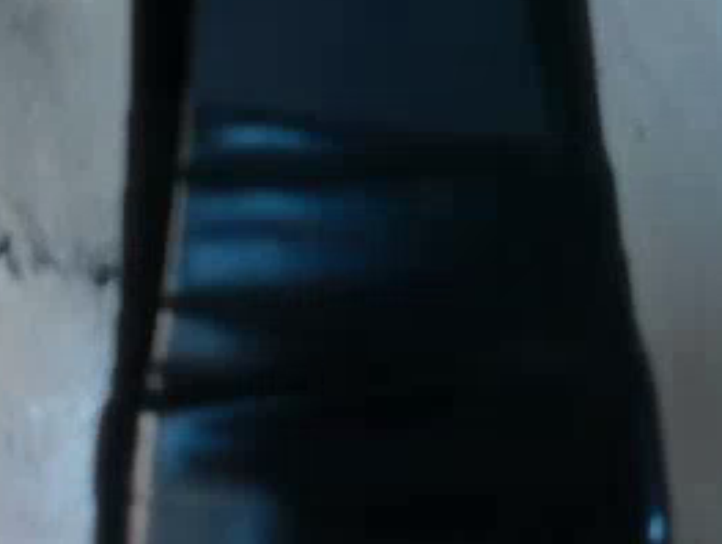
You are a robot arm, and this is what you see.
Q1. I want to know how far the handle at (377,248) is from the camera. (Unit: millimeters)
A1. Around 75 mm

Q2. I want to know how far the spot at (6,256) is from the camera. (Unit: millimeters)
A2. Around 175 mm

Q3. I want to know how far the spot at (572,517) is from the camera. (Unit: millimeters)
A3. Around 76 mm

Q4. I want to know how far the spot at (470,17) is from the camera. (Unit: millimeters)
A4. Around 77 mm

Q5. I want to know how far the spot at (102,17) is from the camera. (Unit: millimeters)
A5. Around 178 mm

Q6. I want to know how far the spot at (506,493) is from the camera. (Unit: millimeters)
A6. Around 75 mm

